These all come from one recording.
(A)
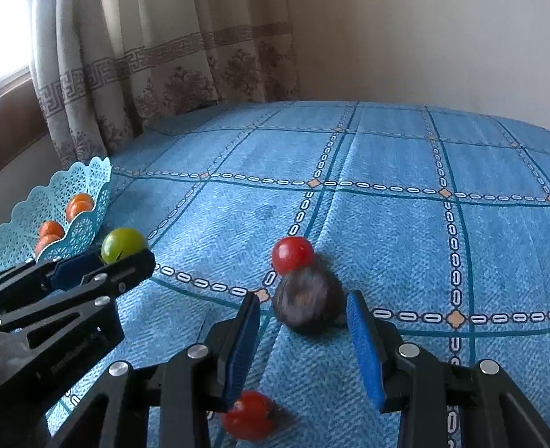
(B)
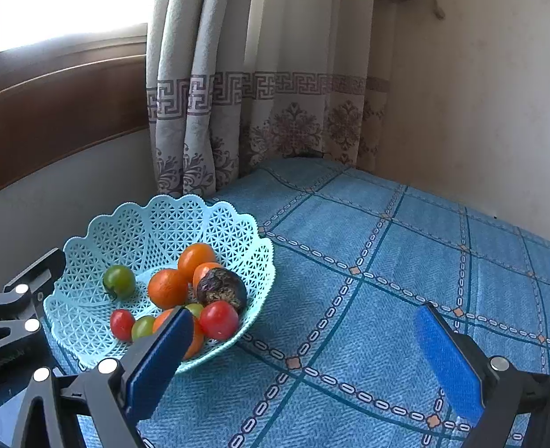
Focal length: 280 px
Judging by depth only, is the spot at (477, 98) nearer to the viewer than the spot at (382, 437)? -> No.
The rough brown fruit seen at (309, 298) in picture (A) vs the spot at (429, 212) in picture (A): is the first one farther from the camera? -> No.
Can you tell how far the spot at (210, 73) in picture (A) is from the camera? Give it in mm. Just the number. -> 594
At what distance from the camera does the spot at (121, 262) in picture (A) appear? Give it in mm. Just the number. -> 137
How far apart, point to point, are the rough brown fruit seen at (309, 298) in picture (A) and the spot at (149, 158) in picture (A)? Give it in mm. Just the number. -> 349
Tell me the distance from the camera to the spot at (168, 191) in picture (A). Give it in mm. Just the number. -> 301
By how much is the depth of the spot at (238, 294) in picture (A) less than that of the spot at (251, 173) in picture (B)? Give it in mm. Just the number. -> 264
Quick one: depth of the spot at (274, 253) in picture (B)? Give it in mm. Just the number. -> 312
